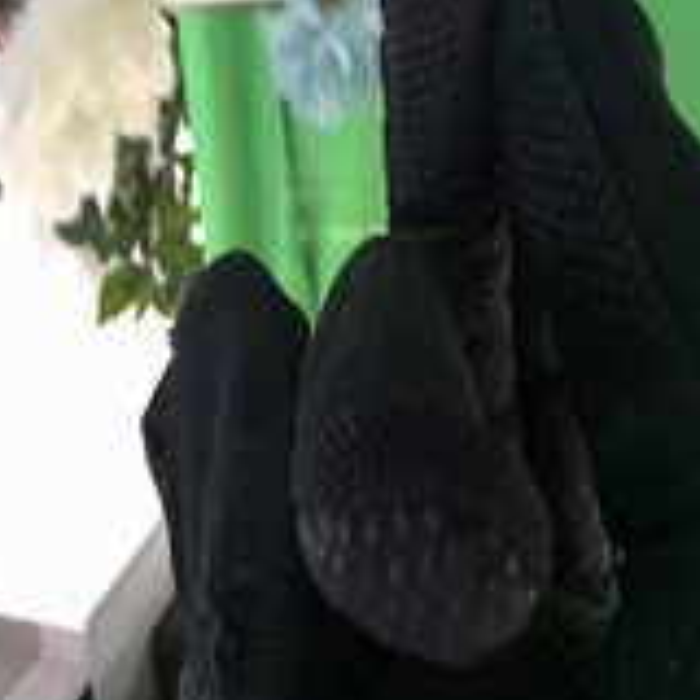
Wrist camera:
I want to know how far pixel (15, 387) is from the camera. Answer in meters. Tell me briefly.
Approximately 2.73 m.
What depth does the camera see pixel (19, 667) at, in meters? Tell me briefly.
2.90 m.
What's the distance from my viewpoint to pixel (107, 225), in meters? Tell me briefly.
Roughly 2.75 m.
